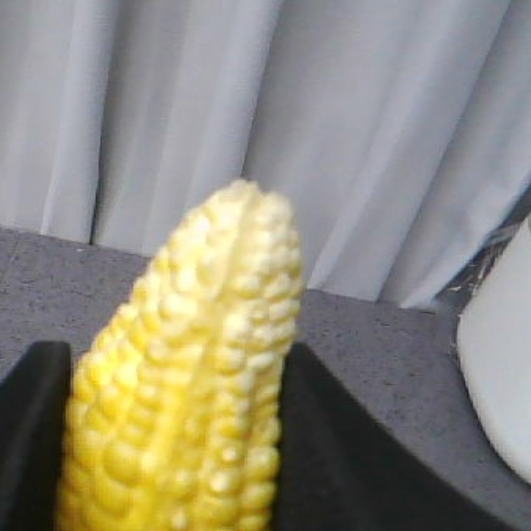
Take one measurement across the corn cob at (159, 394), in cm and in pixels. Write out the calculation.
True size: about 2.9 cm
Edges: (73, 387), (275, 404)
Apparent size = sqrt((275 - 73)^2 + (404 - 387)^2) = 203 px
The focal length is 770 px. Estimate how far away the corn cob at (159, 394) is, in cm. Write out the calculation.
Depth = focal length * true size / apparent size = 770 * 2.9 / 203 = 11.0 cm
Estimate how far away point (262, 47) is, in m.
0.60
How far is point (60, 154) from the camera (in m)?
0.68
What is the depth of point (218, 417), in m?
0.10
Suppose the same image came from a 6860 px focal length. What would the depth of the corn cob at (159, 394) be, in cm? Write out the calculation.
Depth = focal length * true size / apparent size = 6860 * 2.9 / 203 = 98.0 cm
